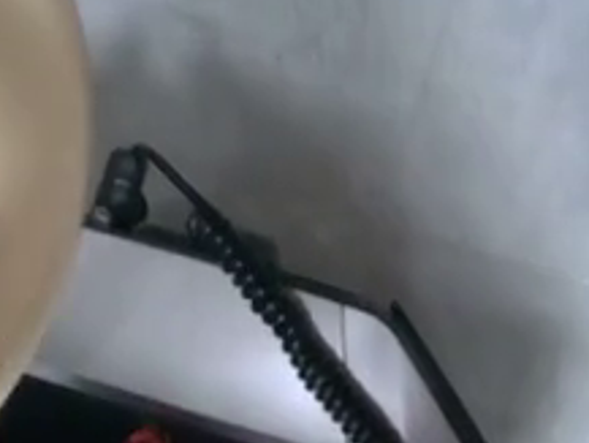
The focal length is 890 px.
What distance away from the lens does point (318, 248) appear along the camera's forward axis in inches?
29.28

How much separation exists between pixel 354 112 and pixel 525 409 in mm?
283

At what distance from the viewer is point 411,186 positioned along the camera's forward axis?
0.735m

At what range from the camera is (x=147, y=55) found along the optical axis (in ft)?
2.457

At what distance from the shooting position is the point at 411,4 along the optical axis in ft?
2.385

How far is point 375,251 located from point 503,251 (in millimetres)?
104

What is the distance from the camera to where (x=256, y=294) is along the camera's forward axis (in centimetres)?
49.8

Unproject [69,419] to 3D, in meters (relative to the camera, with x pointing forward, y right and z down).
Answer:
(0.526, -0.138, 0.121)

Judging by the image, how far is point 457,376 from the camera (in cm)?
73.4

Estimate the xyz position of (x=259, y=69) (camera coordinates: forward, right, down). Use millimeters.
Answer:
(742, -31, -126)

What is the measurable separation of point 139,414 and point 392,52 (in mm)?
371

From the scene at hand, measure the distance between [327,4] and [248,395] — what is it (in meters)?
0.360

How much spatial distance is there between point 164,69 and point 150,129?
51mm

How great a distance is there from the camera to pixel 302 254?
29.30 inches

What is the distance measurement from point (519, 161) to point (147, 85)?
315 millimetres

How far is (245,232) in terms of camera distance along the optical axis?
737mm

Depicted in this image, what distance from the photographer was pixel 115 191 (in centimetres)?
54.2

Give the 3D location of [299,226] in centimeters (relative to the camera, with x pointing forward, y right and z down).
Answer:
(74.5, 0.3, 0.5)
